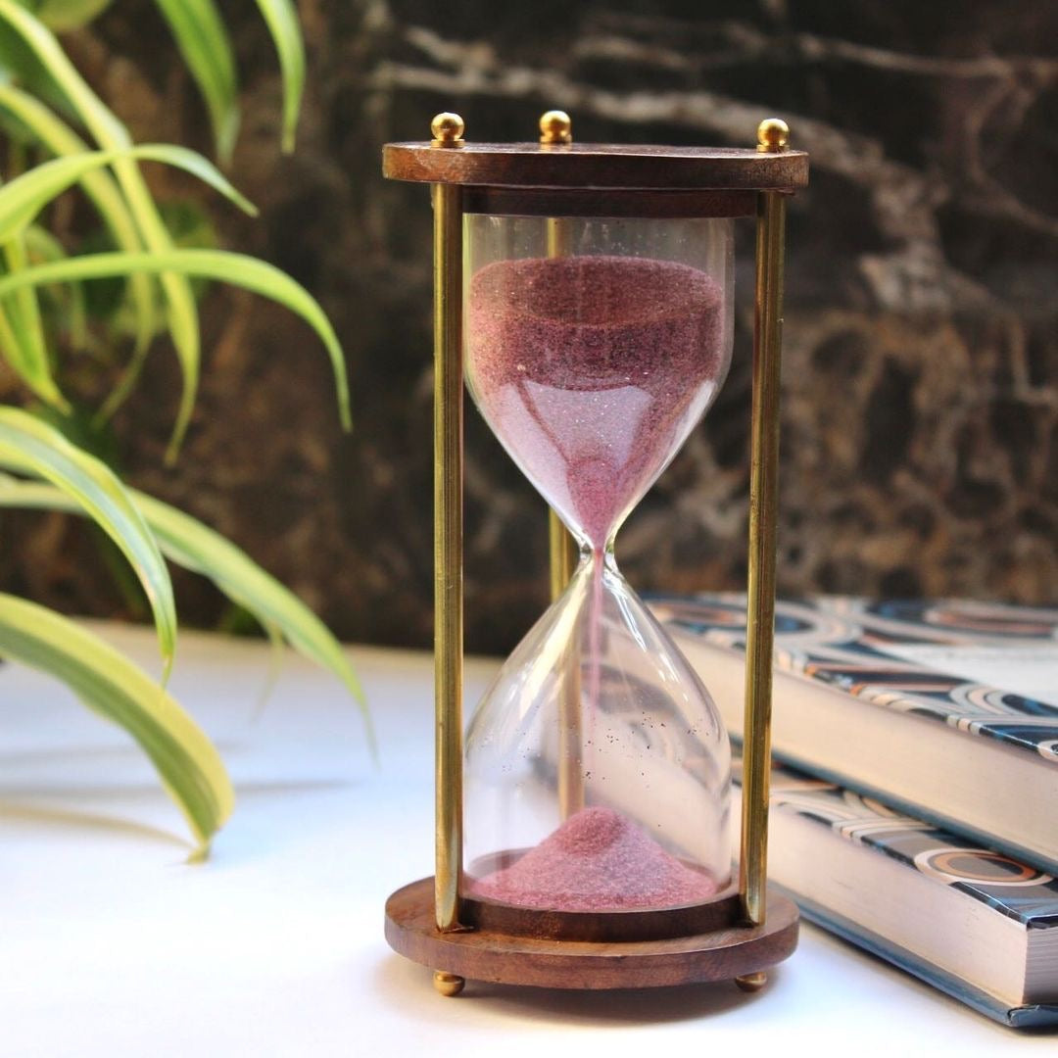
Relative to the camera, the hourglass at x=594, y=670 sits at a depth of 21 inches.
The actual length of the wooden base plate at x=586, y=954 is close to 3 inches.
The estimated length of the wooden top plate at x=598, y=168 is 3 inches.
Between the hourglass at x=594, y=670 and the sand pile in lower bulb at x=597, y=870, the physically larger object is the hourglass.
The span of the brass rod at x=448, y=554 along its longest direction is 5 inches.
